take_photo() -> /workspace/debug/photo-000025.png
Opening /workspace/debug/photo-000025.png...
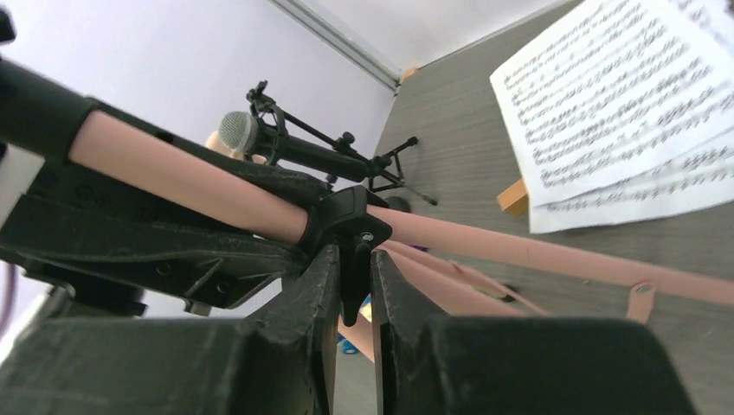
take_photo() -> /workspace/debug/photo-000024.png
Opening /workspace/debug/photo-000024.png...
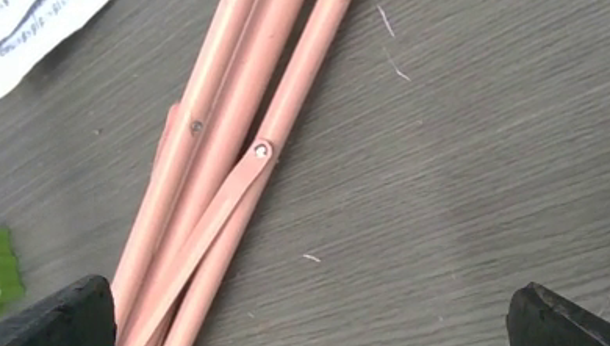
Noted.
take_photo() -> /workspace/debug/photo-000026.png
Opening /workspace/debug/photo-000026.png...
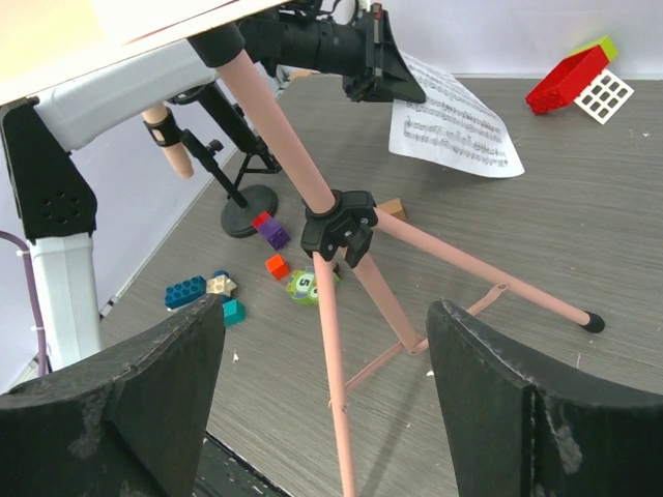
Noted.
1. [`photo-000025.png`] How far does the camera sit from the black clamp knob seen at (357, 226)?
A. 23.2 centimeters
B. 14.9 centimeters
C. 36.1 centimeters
B
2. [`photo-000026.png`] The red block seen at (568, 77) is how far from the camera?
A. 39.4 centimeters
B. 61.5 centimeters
B
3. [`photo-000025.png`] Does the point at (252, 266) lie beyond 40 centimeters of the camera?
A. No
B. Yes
A
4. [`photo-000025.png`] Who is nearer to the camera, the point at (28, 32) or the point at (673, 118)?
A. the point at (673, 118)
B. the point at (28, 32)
A
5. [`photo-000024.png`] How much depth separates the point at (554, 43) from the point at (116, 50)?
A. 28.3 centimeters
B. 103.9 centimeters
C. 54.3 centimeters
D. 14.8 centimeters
D
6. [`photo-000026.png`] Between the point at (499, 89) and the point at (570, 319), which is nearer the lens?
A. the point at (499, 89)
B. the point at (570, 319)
B
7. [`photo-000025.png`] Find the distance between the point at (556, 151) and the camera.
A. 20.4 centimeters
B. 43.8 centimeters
B
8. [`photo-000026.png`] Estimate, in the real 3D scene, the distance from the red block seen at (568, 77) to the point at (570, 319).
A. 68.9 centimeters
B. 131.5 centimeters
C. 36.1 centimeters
C
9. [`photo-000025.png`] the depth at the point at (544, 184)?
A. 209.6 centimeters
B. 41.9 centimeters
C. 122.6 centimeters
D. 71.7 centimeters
B
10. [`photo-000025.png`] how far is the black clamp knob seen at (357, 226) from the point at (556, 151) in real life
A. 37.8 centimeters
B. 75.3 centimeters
A
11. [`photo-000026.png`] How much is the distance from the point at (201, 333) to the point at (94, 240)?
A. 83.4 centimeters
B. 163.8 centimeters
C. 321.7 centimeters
A
